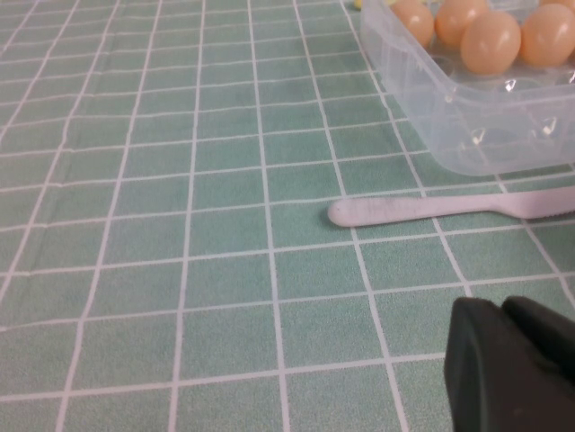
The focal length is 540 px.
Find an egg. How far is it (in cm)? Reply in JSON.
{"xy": [491, 38], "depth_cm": 40.0}
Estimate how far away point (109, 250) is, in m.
0.31
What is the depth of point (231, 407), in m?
0.23
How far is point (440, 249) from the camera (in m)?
0.29
